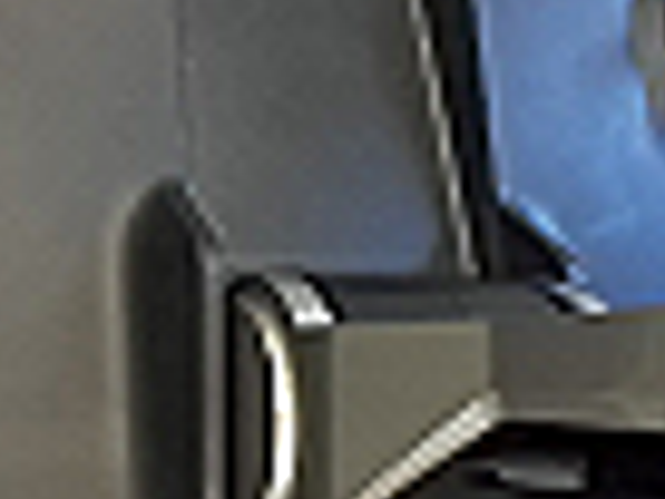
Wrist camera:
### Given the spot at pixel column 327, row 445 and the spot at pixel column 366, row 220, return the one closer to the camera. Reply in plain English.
The spot at pixel column 327, row 445 and the spot at pixel column 366, row 220 differ in depth, and the closer of them is the spot at pixel column 327, row 445.

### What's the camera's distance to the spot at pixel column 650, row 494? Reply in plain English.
From the viewpoint of this photo, the spot at pixel column 650, row 494 is 28.9 centimetres away.

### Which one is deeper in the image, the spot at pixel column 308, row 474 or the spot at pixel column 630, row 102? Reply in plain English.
Out of the spot at pixel column 630, row 102 and the spot at pixel column 308, row 474, the one further from the camera is the spot at pixel column 630, row 102.

